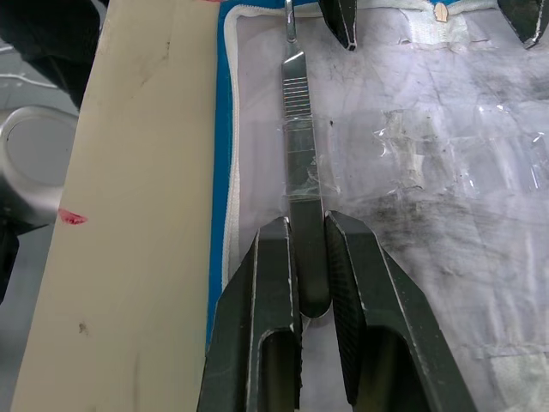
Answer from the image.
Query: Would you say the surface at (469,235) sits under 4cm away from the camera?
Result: nope
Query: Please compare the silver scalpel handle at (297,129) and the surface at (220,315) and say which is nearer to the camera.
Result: The surface at (220,315) is nearer.
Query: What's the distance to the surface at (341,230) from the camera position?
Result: 8.8cm.
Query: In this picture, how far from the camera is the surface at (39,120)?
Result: About 26.9cm from the camera.
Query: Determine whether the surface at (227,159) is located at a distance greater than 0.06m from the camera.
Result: yep
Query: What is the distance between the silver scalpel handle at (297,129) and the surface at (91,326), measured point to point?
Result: About 8.5cm, straight-line.
